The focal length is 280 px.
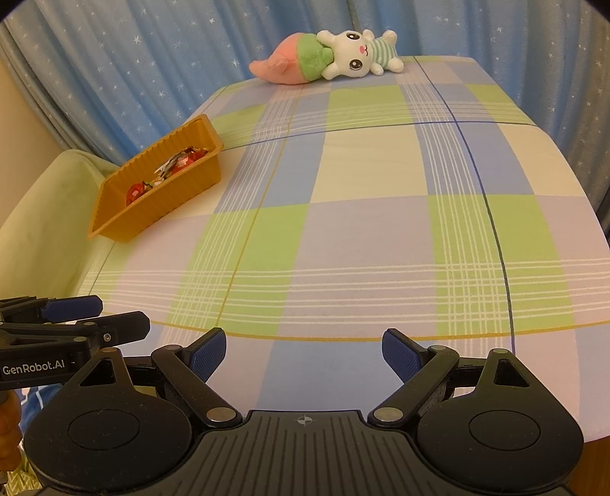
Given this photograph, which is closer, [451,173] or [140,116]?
[451,173]

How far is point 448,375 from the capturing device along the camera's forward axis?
0.074 meters

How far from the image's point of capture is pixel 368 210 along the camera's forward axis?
1.057ft

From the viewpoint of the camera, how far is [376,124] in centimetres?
41.9

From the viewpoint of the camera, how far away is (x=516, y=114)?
0.350 meters

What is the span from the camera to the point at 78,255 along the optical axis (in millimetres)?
1034

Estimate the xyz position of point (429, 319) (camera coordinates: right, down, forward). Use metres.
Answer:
(0.111, 0.048, 0.232)

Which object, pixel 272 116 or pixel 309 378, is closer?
pixel 309 378

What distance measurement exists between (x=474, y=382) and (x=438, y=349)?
0.018m

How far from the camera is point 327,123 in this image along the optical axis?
0.457 m

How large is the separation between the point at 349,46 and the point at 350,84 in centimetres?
9.5

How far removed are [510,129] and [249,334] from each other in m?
0.488

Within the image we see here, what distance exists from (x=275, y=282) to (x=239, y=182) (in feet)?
0.672

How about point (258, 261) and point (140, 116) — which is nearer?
point (258, 261)

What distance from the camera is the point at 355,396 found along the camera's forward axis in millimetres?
215

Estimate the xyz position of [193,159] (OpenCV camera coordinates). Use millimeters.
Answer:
(-206, -196, 482)

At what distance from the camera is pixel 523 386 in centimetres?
6.0
